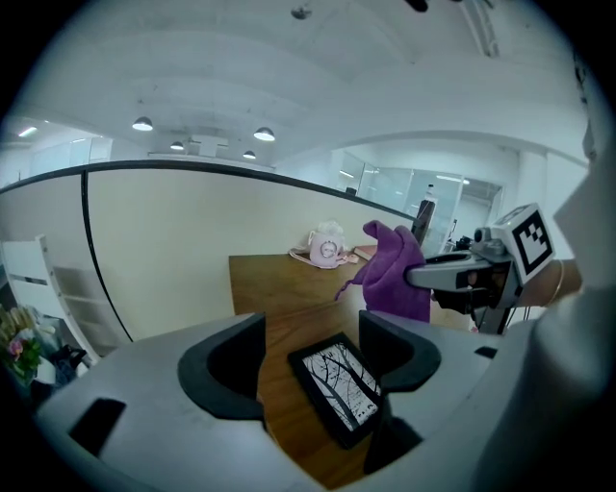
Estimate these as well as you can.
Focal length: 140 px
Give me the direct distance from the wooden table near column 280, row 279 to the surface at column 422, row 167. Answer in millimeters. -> 4292
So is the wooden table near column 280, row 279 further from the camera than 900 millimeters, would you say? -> nope
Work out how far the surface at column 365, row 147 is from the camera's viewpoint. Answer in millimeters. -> 3477
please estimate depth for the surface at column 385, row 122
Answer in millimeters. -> 1727
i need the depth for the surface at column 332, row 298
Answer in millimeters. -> 362
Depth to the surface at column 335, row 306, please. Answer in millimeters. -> 333
